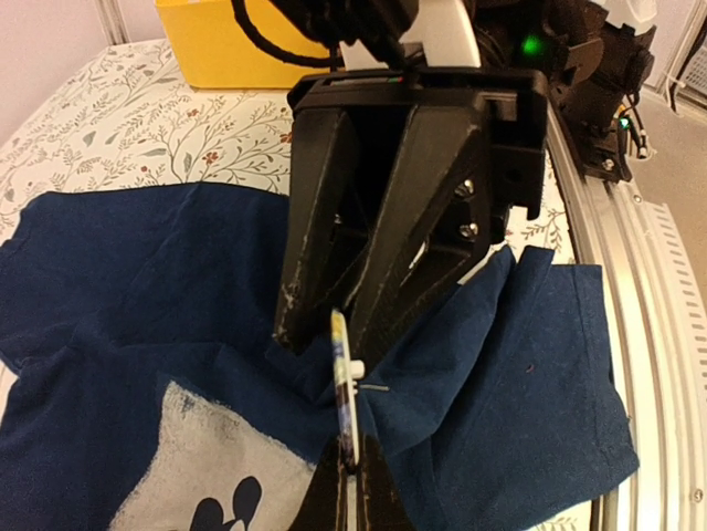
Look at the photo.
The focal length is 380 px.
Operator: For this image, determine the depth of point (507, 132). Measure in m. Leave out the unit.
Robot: 0.118
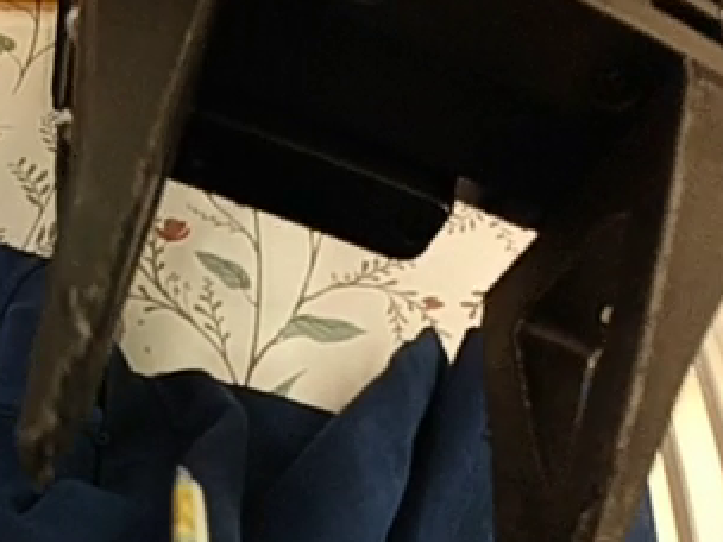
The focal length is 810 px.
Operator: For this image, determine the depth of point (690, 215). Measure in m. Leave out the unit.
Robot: 0.101
